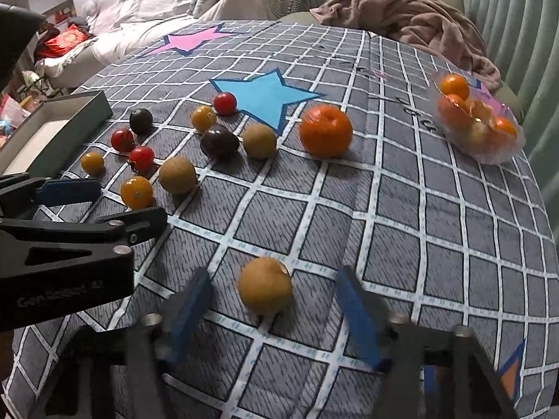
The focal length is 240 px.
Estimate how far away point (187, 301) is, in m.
0.087
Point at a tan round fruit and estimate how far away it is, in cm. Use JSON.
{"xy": [264, 283], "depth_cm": 10.2}
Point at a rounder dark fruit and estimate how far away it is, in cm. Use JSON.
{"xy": [141, 123], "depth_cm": 19.2}
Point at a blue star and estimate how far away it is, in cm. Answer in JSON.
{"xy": [264, 96], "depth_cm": 22.8}
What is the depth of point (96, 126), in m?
0.213
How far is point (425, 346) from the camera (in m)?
0.061
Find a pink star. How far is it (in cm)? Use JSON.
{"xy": [183, 43], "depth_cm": 38.4}
